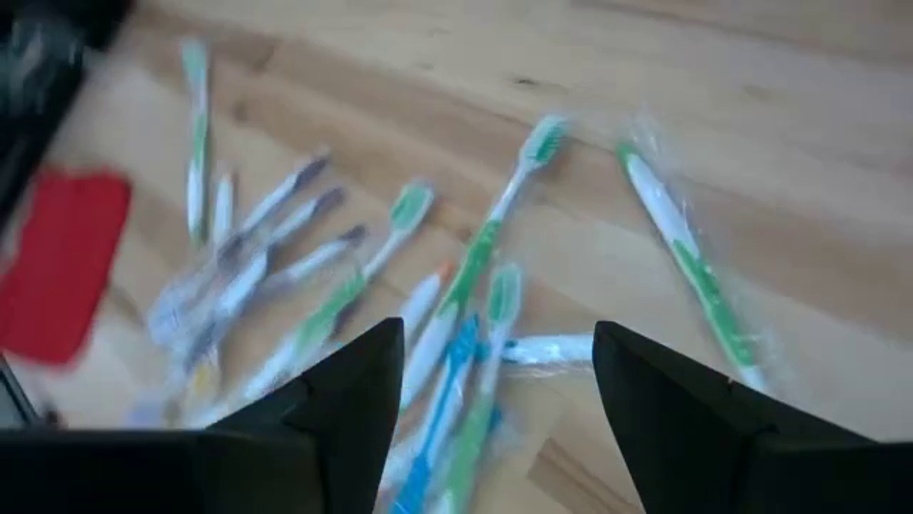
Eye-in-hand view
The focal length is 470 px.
how far do I still have to push forward to be even with the brushes at pixel (462, 347) Answer: 11.9cm
How should I move — left/right, up/down — so the gripper aims at the brushes at pixel (462, 347)? Answer: 0.7cm left / 7.5cm down
